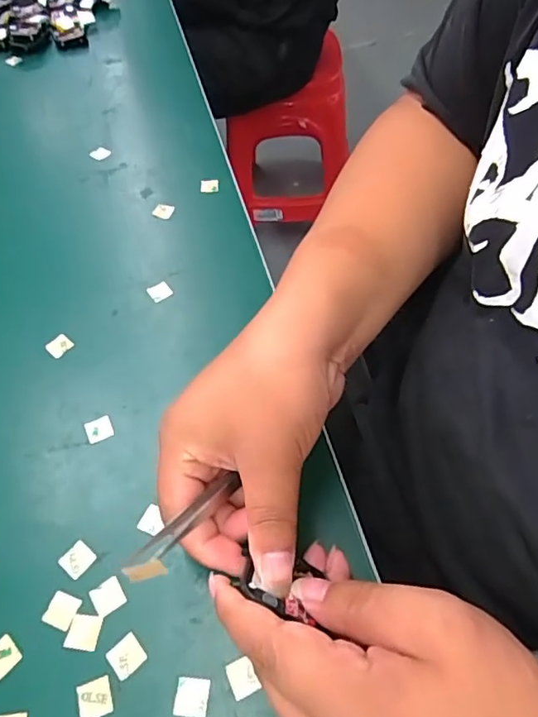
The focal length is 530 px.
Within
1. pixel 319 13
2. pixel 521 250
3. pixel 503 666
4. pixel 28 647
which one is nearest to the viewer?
pixel 503 666

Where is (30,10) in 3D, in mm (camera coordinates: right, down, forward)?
(-303, -445, 648)

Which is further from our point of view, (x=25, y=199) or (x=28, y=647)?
(x=25, y=199)

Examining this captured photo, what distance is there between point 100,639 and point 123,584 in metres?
0.03

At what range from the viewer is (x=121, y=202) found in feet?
1.53

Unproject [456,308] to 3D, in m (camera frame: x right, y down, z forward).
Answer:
(0.116, -0.033, 0.327)

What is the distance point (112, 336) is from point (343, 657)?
10.23 inches

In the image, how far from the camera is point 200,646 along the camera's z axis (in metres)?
0.28

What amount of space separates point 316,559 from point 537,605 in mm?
113

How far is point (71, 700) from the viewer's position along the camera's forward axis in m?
0.27

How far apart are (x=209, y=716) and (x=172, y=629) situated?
0.138 feet

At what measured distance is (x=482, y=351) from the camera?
29.3 cm

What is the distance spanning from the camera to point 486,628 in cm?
21.3

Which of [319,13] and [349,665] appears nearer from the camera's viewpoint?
[349,665]

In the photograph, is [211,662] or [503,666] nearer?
[503,666]

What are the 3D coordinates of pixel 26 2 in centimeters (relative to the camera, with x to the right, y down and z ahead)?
(-31.2, -46.2, 65.7)

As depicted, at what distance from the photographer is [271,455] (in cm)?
25.1

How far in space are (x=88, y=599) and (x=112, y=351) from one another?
16.0 centimetres

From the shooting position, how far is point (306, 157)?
163.5 centimetres

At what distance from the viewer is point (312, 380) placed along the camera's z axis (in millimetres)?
257

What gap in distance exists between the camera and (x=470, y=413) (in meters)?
0.29

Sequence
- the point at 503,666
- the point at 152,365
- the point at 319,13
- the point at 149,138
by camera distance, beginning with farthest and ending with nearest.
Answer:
the point at 319,13 → the point at 149,138 → the point at 152,365 → the point at 503,666
